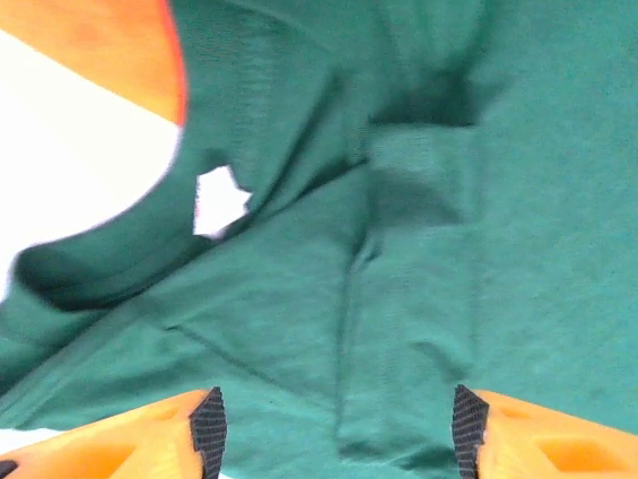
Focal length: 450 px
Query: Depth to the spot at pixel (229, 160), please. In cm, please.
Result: 16.6
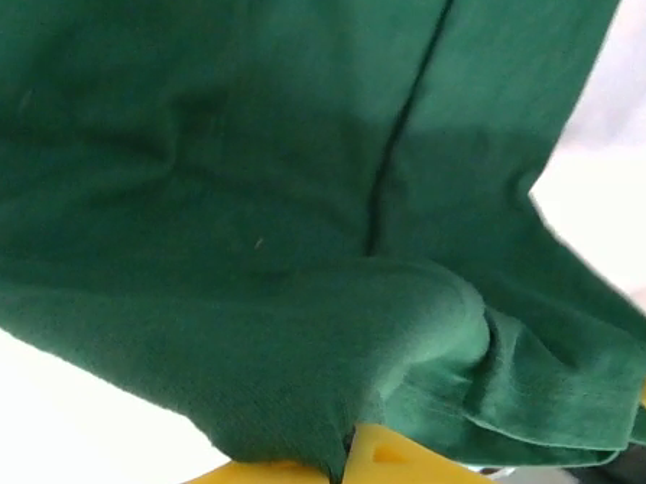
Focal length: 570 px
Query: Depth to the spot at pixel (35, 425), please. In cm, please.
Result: 22.7
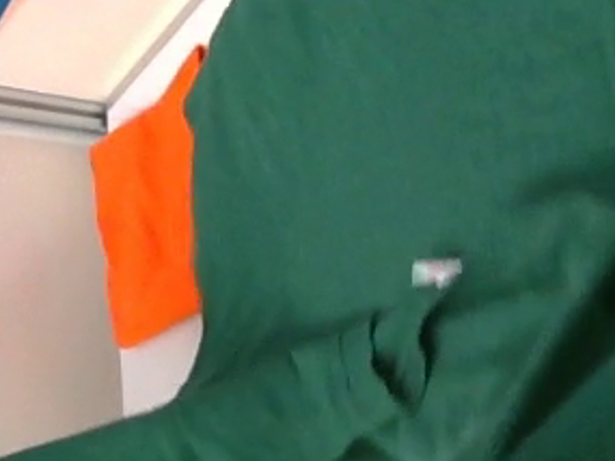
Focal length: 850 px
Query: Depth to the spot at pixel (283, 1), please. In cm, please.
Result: 59.4
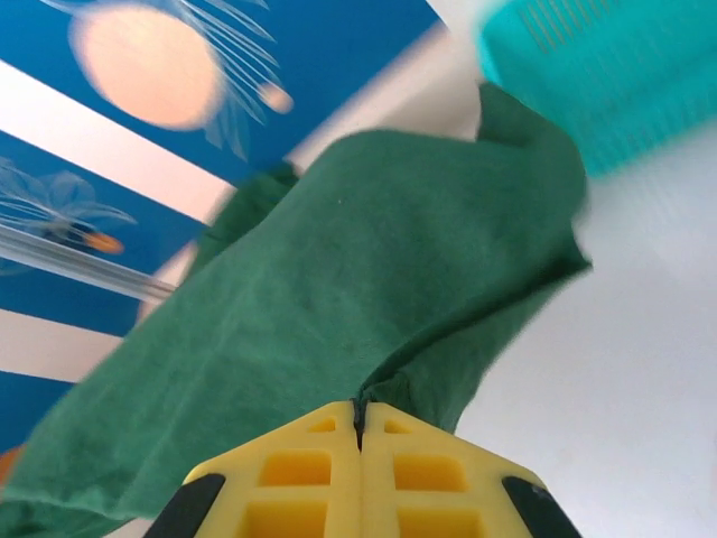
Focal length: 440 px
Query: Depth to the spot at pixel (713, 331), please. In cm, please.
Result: 34.8
